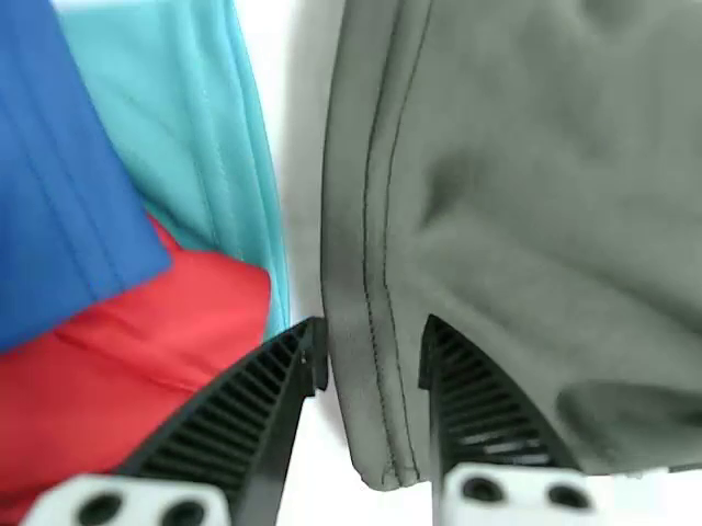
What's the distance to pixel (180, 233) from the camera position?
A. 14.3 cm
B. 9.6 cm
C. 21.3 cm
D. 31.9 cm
A.
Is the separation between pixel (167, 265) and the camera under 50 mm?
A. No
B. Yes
A.
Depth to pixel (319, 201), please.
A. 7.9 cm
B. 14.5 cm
B.
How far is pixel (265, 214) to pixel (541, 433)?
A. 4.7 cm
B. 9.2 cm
B.
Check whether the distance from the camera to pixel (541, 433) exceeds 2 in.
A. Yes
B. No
A.
